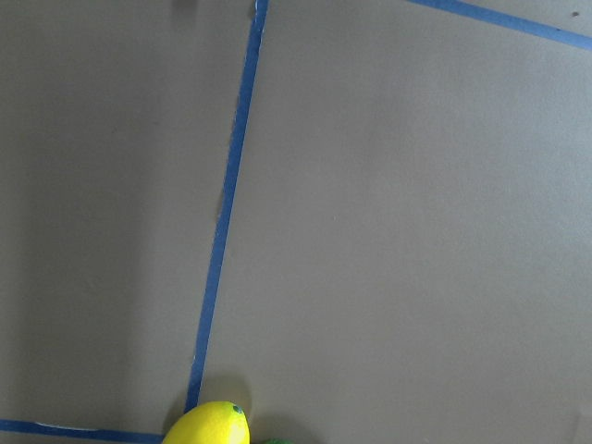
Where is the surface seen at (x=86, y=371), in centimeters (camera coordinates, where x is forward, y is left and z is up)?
(34.5, 17.0, -12.2)

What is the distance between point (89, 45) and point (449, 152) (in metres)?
0.294

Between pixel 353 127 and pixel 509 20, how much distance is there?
0.158 metres

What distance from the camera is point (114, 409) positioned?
0.352 m

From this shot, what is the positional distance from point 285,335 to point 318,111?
0.617ft

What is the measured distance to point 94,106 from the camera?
320mm

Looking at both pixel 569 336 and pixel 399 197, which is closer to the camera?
pixel 399 197

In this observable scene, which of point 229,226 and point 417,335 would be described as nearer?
point 229,226

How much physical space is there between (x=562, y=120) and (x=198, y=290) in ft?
1.131

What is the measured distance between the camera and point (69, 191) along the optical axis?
326 mm

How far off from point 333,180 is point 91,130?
0.191 metres

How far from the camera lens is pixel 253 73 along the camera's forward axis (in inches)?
13.09

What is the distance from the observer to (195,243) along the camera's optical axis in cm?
34.4

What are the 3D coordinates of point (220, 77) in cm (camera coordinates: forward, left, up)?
(33.0, 5.9, 11.0)

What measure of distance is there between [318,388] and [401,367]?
7.7 cm

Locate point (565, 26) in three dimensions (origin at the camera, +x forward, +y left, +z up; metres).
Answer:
(0.361, -0.228, 0.165)

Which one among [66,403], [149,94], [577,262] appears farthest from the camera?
[577,262]

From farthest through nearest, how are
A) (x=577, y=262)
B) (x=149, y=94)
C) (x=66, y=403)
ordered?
1. (x=577, y=262)
2. (x=66, y=403)
3. (x=149, y=94)

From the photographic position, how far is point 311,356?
369mm

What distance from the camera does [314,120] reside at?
0.343 metres

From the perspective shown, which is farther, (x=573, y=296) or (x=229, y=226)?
(x=573, y=296)

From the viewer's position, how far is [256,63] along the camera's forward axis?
1.089 feet

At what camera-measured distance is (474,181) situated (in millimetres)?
368
